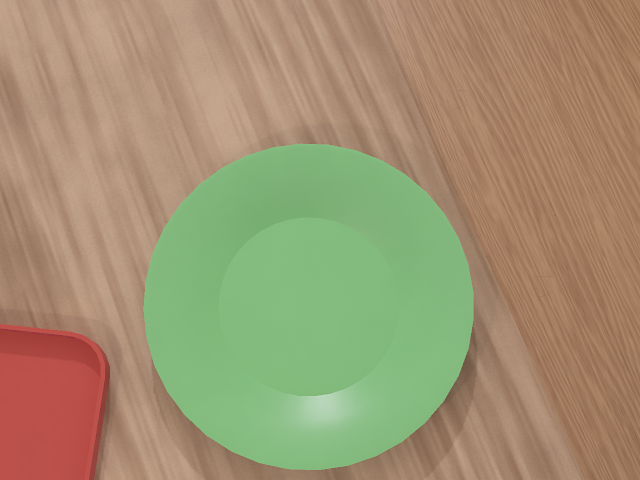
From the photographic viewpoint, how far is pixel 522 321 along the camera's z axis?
4.574 ft

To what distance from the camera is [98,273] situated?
0.489 metres

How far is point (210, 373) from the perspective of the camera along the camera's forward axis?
1.532 feet

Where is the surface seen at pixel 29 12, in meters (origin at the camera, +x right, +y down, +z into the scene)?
(-0.159, -0.125, 0.521)

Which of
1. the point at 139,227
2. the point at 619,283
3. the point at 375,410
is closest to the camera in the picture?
the point at 375,410

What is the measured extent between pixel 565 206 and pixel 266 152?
102.9 cm

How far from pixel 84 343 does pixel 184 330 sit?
5.2 centimetres

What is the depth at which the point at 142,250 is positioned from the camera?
49.2cm

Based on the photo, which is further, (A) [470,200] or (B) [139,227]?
(A) [470,200]

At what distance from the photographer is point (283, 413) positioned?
0.465m

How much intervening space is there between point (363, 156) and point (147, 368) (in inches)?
6.04

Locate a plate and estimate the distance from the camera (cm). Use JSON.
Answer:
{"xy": [308, 306], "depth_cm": 48.2}

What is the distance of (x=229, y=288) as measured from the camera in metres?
0.484

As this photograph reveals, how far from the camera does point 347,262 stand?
487 mm

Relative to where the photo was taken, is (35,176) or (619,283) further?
(619,283)

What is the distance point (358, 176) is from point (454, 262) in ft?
0.216

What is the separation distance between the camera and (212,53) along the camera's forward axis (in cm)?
51.7

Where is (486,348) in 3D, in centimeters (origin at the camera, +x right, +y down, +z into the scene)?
(8.5, 5.5, 48.2)
